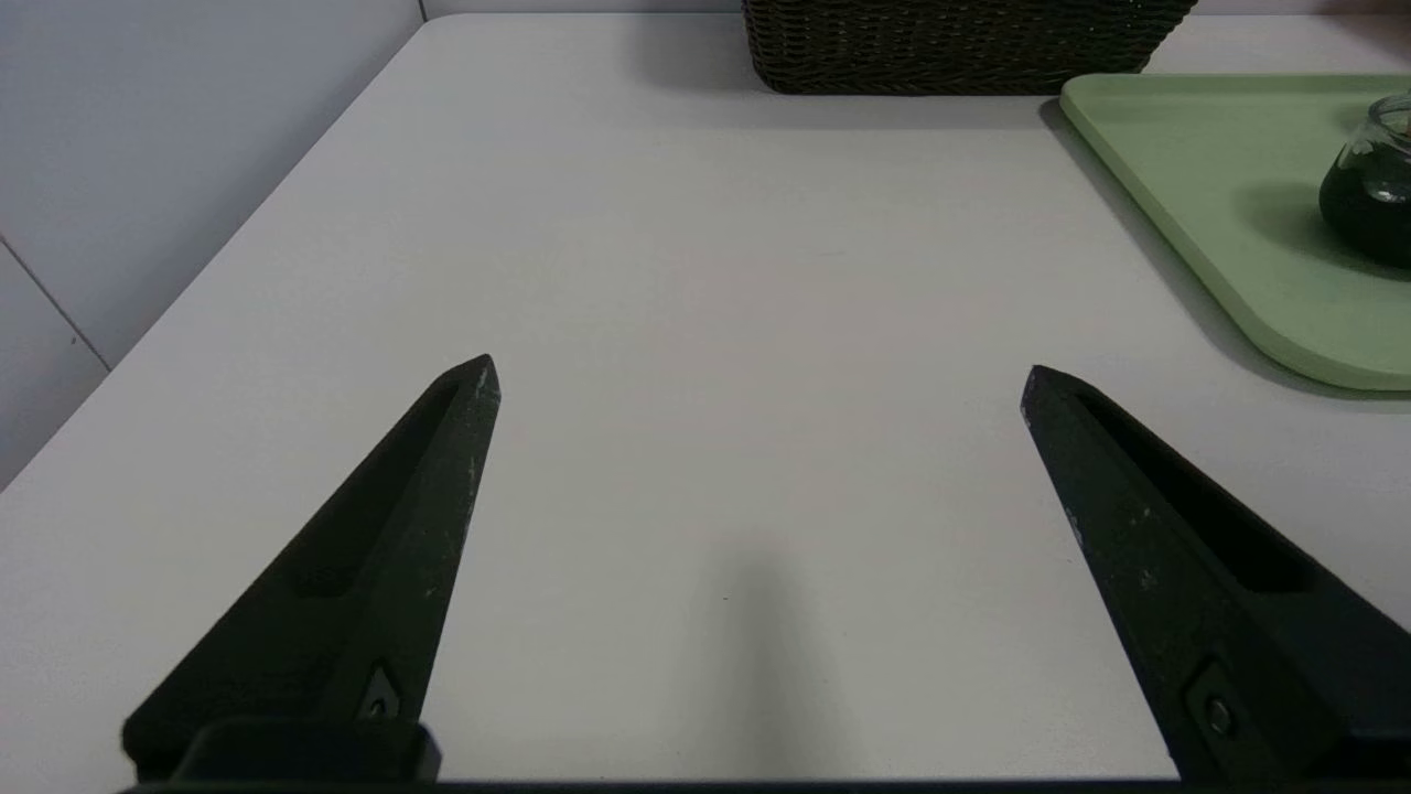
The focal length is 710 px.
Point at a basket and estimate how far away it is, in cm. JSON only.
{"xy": [830, 45], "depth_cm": 40.7}
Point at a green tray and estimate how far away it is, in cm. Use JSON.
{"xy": [1217, 145], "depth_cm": 38.3}
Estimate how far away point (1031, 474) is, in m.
0.225
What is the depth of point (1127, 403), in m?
0.247
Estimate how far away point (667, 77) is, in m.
0.459
